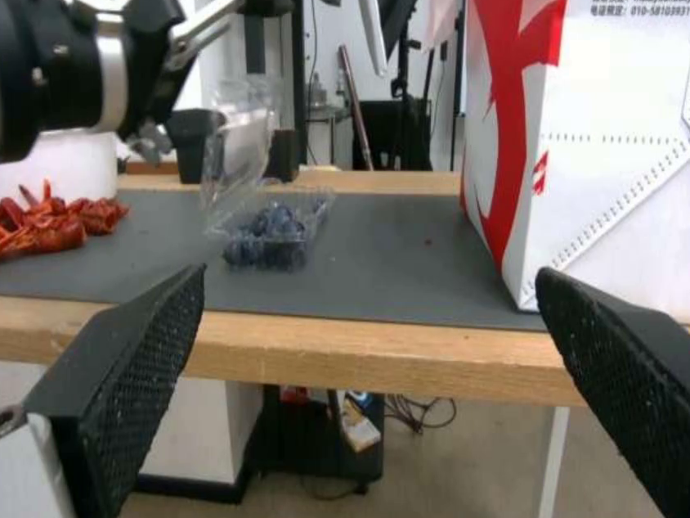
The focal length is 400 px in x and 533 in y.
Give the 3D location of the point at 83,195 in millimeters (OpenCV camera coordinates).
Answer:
(-384, -70, 570)

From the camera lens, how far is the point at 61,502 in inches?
2.35

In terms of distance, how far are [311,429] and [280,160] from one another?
788mm

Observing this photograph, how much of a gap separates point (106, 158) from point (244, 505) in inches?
34.40

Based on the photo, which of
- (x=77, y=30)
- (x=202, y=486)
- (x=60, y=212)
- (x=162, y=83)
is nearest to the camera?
(x=77, y=30)

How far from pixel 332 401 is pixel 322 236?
3.050ft

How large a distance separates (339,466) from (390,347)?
1.029m

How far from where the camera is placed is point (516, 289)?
29.4 centimetres

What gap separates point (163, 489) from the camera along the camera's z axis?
1181 millimetres

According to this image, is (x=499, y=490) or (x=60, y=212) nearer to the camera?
(x=60, y=212)

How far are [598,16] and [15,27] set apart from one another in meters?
0.331

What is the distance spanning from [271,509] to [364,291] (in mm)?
1005

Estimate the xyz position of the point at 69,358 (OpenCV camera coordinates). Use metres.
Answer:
(-0.056, 0.015, 0.078)

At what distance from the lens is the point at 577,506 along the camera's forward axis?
3.835ft

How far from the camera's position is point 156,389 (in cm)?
8.9

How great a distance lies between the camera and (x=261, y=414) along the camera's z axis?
4.358ft

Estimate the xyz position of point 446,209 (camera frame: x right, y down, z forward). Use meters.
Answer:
(0.147, -0.054, 0.580)

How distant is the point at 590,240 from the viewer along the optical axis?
0.272 meters

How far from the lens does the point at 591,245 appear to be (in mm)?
273

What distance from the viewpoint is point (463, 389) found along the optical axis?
248 mm

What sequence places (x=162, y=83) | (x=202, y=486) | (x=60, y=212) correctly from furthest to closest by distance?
(x=202, y=486), (x=60, y=212), (x=162, y=83)

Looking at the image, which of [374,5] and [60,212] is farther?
[374,5]
